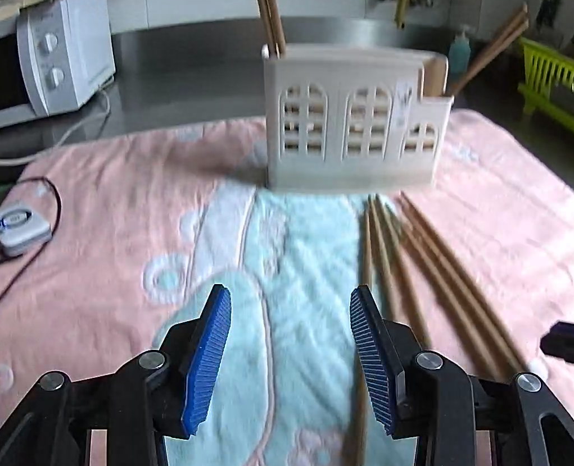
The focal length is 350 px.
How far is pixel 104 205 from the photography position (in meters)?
0.341

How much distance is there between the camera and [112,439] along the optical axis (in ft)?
0.168

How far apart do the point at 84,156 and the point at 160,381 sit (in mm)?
464

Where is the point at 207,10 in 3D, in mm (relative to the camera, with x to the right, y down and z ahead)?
(-230, -625, 819)

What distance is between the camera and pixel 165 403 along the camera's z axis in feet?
0.220

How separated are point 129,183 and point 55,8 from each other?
1.468 ft

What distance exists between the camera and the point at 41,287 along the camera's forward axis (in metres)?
0.250

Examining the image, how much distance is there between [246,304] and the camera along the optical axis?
9.97 inches

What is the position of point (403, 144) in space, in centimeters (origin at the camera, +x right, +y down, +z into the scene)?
(11.9, -8.9, 33.1)

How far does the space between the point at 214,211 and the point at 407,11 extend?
100.2 centimetres

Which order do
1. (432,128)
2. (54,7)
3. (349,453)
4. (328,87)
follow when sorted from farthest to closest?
(54,7) → (432,128) → (328,87) → (349,453)

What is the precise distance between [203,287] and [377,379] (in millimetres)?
201

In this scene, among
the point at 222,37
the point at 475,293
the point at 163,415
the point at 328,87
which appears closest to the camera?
the point at 163,415

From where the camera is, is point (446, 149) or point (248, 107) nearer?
point (446, 149)

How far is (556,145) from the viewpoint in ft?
1.756

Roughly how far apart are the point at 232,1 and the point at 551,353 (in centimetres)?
103.4

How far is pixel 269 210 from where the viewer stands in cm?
34.1

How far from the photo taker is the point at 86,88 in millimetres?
617

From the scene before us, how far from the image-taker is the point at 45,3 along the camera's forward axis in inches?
16.82

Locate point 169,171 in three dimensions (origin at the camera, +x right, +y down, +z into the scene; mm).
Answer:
(-140, -72, 393)

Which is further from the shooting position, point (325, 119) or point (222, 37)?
point (222, 37)

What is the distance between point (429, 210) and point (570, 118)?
53.7cm

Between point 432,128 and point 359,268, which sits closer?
point 359,268
